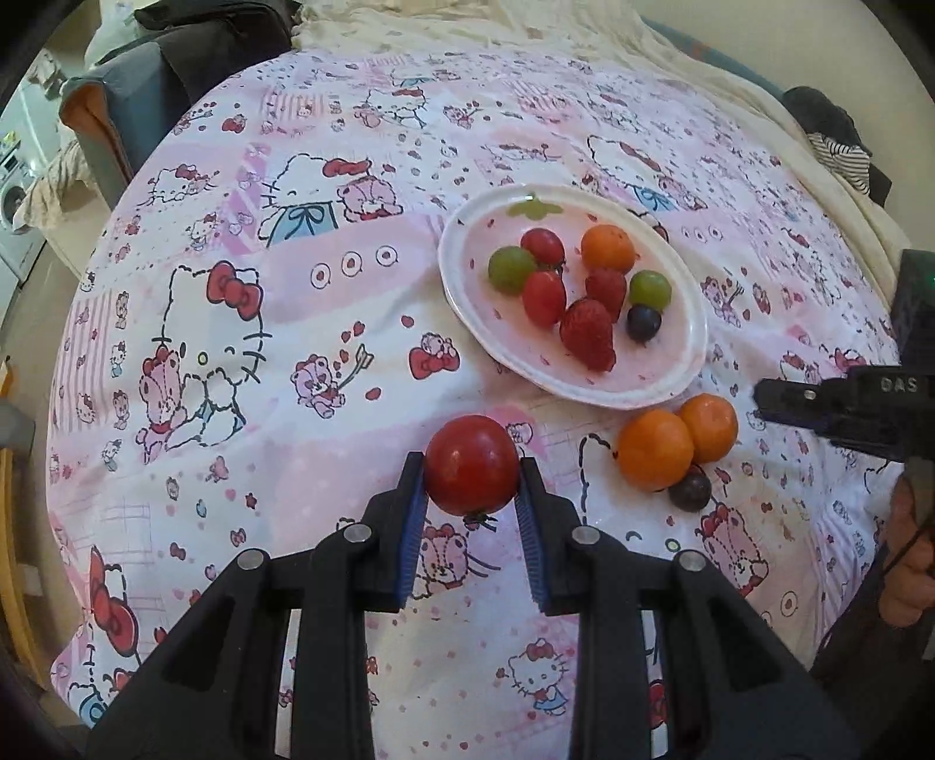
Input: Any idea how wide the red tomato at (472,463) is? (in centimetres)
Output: 2.9 cm
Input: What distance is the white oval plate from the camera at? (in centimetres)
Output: 21.0 cm
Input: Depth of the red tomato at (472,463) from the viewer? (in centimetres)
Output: 10.4 cm
